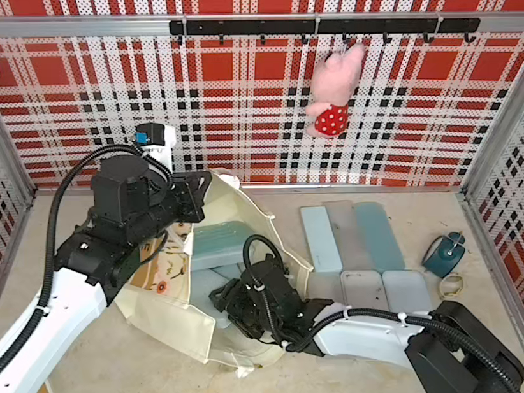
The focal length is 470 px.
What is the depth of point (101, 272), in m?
0.525
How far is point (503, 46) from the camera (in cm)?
98.2
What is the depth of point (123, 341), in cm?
96.4
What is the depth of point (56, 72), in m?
1.014
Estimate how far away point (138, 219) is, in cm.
60.6
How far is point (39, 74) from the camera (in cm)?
101.6
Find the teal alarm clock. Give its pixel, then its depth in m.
(443, 254), 1.000 m
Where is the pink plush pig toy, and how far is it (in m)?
(333, 79), 0.933 m
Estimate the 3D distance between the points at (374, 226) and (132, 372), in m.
0.661
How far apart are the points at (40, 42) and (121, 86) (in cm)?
18.3
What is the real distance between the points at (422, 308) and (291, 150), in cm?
50.8
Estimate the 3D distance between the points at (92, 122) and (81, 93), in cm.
8.1
